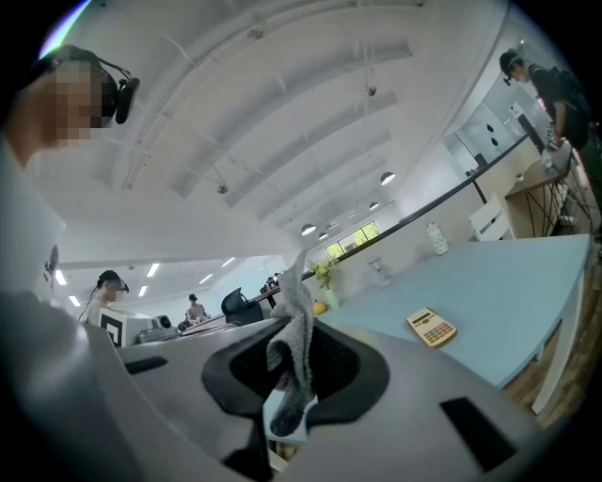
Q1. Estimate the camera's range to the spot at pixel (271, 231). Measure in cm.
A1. 514.8 centimeters

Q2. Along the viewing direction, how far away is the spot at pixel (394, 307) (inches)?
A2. 18.0 inches

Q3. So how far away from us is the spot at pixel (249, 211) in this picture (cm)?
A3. 427.3 centimeters

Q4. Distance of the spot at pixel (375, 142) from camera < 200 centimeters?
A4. no

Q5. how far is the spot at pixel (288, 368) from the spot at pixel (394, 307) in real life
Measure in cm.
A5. 54.9 centimeters

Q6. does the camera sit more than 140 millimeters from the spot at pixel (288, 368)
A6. no

